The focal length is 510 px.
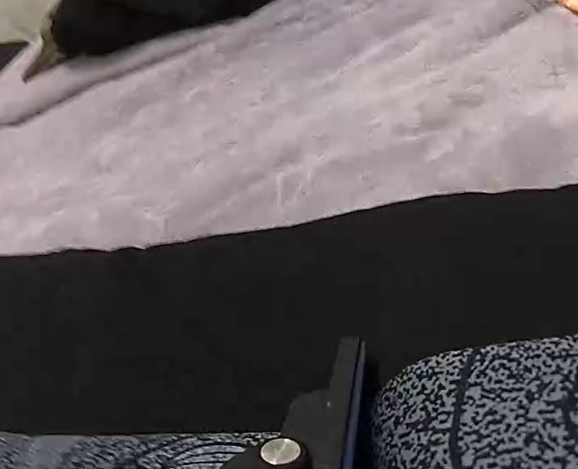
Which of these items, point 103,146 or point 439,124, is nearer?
point 439,124

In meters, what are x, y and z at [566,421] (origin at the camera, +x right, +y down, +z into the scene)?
(0.044, 0.032, 0.070)

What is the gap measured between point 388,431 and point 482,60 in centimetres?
24.9

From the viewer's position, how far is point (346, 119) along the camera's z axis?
28.7 centimetres

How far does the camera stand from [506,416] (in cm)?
7.8

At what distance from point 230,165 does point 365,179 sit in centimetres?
9.6

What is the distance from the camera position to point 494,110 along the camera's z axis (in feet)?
0.753

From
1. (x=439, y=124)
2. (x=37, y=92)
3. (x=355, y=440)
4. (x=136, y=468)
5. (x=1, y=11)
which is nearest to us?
(x=355, y=440)

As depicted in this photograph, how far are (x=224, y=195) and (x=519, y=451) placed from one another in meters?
0.219

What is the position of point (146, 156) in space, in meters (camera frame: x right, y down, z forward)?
(-0.102, -0.054, 0.347)

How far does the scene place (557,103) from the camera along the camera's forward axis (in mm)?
209

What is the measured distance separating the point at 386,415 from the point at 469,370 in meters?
0.019

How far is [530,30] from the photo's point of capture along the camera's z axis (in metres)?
0.274

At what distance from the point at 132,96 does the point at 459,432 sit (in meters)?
0.434

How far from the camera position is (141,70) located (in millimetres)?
481

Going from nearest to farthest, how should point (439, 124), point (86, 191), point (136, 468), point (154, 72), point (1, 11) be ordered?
point (136, 468)
point (439, 124)
point (86, 191)
point (154, 72)
point (1, 11)

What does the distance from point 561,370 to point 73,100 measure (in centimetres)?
56.2

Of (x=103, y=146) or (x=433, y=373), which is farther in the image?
(x=103, y=146)

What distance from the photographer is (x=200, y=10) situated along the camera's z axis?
51.1cm

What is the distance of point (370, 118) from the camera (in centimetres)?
27.5

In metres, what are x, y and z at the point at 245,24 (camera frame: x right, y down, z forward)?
(-0.049, -0.202, 0.463)

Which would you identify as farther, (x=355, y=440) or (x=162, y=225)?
(x=162, y=225)

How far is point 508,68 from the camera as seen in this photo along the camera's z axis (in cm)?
25.3
